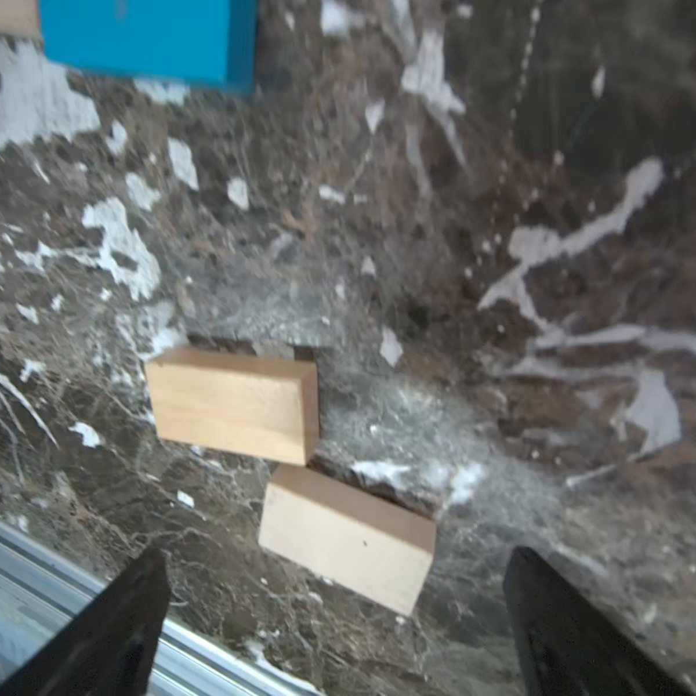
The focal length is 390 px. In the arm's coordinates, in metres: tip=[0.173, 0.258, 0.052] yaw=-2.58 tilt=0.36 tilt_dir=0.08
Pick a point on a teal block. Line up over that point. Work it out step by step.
Teal block: at (185, 39)
Spot straight below the gripper: (378, 465)
Offset right in the picture ~ -0.051 m
Offset up in the picture ~ 0.118 m
Picture right, in the arm's axes = (cos(yaw), sin(yaw)) = (cos(-2.58), sin(-2.58)) = (-0.846, -0.533)
Picture up, in the arm's axes = (-sin(yaw), cos(yaw)) = (0.533, -0.846)
Move = offset right * picture right + offset up * picture up = -0.051 * (-0.846, -0.533) + 0.118 * (0.533, -0.846) = (0.106, -0.073) m
Goal = tip + move = (0.173, 0.258) + (0.106, -0.073) = (0.279, 0.185) m
Distance to move = sqrt(0.106**2 + (-0.073)**2) = 0.129 m
Lined up before moving (within 0.02 m)? 0.129 >= 0.02, so no
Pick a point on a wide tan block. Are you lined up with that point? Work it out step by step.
Wide tan block: at (336, 530)
Spot straight below the gripper: (378, 465)
Offset right in the picture ~ -0.011 m
Offset up in the picture ~ -0.017 m
Picture right, in the arm's axes = (cos(yaw), sin(yaw)) = (cos(-2.58), sin(-2.58)) = (-0.846, -0.533)
Picture up, in the arm's axes = (-sin(yaw), cos(yaw)) = (0.533, -0.846)
Move = offset right * picture right + offset up * picture up = -0.011 * (-0.846, -0.533) + (-0.017) * (0.533, -0.846) = (0.000, 0.020) m
Goal = tip + move = (0.173, 0.258) + (0.000, 0.020) = (0.173, 0.278) m
Distance to move = sqrt(0.000**2 + 0.020**2) = 0.02000 m
Lined up (within 0.02 m)? 0.02000 >= 0.02, so no
